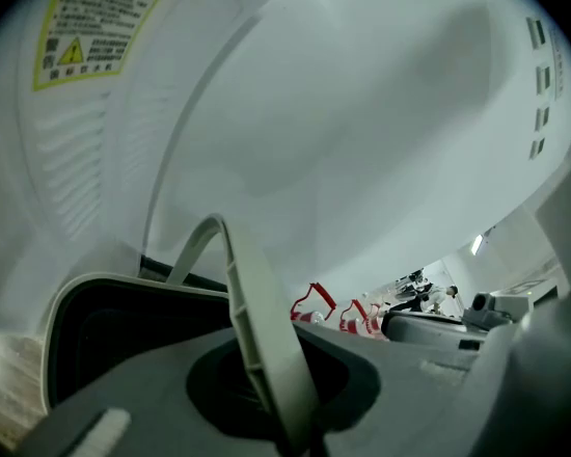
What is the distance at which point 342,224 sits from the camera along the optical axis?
0.386 m

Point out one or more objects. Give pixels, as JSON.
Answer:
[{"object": "handle", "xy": [253, 329]}]

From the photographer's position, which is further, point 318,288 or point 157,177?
point 318,288

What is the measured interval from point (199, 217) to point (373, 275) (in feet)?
2.272

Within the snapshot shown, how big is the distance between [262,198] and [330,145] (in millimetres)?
162

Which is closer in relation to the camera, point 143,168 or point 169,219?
point 143,168

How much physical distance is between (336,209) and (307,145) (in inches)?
6.29

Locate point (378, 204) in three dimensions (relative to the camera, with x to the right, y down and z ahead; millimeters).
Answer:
(217, -59, 342)

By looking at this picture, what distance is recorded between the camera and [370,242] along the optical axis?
0.447 meters

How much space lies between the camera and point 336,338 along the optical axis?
68 millimetres

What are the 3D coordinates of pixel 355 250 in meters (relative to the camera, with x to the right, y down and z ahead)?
(0.224, 0.069, 0.476)

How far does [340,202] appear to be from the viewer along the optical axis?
335mm

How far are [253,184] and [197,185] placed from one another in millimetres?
112

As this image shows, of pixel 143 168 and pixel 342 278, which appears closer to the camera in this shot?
pixel 143 168

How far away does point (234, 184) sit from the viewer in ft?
0.941

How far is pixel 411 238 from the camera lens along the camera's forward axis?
1.462ft

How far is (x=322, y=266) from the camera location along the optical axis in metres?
0.533

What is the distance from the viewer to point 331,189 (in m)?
0.311
